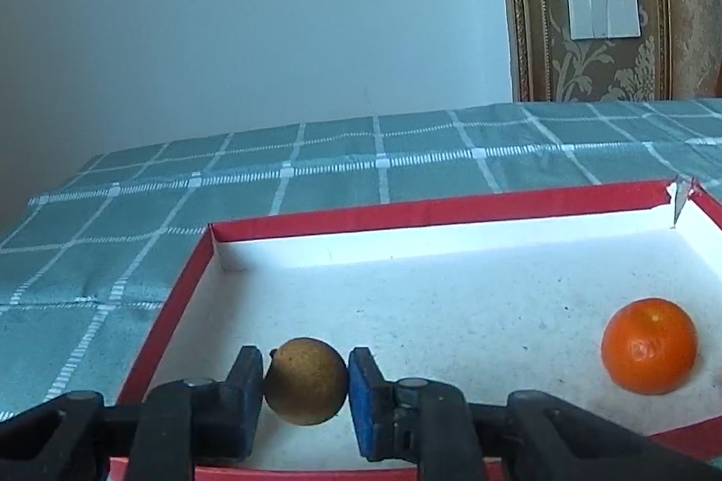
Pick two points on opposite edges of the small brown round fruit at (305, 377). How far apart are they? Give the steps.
Real size ≈ 2.3 cm
Opposite edges: (305, 337), (305, 424)
Apparent size = 424 - 337 = 87 px
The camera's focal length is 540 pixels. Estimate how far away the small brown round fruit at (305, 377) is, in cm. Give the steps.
Distance = focal length × real size / apparent size = 540 × 2.3 / 87 = 14.3 cm
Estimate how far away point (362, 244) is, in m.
0.32
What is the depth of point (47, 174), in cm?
81.6
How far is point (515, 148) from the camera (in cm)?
47.0
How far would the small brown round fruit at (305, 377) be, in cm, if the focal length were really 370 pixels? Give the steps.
Distance = focal length × real size / apparent size = 370 × 2.3 / 87 = 9.8 cm
